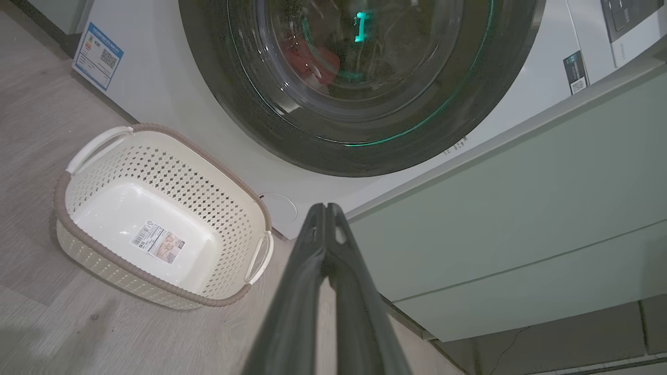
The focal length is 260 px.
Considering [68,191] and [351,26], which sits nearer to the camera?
[68,191]

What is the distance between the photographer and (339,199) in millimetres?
597

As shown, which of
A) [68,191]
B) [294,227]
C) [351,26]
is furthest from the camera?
[294,227]

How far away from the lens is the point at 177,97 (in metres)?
0.488

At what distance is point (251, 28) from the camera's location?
0.399 m

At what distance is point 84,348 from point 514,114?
75.1cm

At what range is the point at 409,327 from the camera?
3.575 feet

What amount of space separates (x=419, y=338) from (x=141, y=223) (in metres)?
1.164

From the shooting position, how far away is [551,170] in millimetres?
485

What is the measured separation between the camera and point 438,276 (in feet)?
2.527

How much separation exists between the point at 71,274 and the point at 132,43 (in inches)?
15.37

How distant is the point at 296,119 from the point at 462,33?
0.284 meters

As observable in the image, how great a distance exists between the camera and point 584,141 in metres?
0.444

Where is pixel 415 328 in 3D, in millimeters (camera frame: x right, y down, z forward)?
(364, 659, 1119)

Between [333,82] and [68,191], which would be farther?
[333,82]

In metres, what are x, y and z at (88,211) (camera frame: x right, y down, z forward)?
(-0.409, 0.054, 0.417)

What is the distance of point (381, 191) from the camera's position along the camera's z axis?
56.5cm

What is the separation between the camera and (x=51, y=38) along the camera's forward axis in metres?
0.486

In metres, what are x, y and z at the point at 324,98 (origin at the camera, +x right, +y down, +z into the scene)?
(-0.015, -0.149, 0.472)

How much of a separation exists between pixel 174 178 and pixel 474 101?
0.559 metres

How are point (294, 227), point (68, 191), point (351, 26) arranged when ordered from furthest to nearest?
point (294, 227) > point (351, 26) > point (68, 191)

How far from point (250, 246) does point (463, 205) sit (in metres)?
0.468

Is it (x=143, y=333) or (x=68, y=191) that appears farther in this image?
(x=143, y=333)
